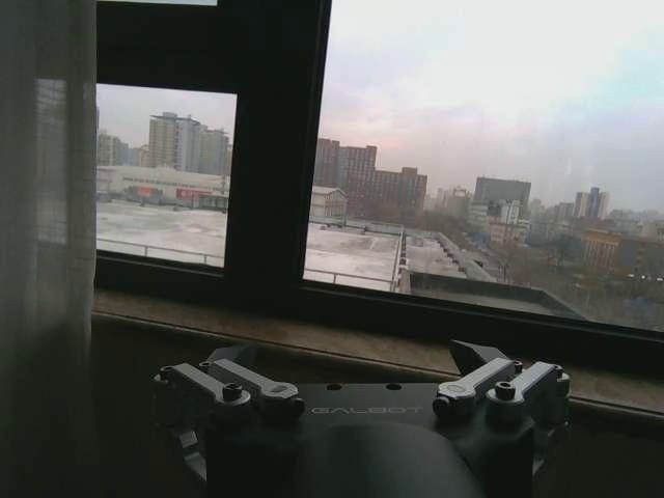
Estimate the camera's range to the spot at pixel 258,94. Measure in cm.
54.6 cm from the camera.
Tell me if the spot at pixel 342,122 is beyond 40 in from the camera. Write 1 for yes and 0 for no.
0
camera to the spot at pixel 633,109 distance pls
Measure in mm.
Approximately 521 mm.
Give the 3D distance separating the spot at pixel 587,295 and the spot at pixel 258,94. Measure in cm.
roughly 50.9 cm
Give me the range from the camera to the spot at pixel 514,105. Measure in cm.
Depth: 53.0 cm.
